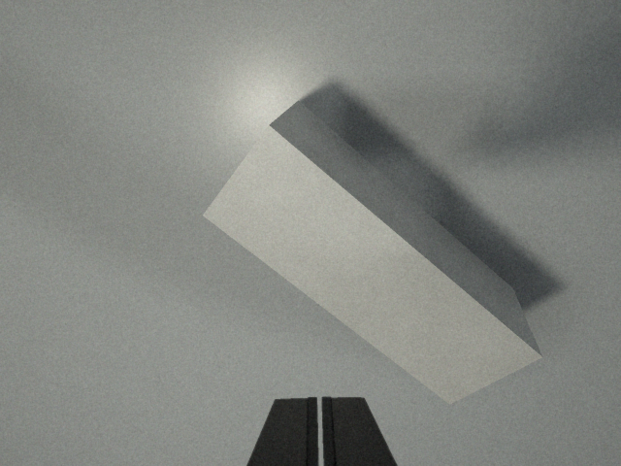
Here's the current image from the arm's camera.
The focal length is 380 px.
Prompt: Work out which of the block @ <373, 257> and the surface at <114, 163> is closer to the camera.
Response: block @ <373, 257>

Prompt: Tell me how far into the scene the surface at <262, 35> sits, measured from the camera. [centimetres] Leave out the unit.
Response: 16.1

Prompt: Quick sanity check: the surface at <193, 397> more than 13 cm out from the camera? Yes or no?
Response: Yes.

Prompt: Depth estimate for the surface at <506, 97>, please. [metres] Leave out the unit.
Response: 0.154

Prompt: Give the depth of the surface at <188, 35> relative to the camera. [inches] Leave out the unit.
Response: 6.6

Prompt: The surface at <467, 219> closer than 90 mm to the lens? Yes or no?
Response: No.

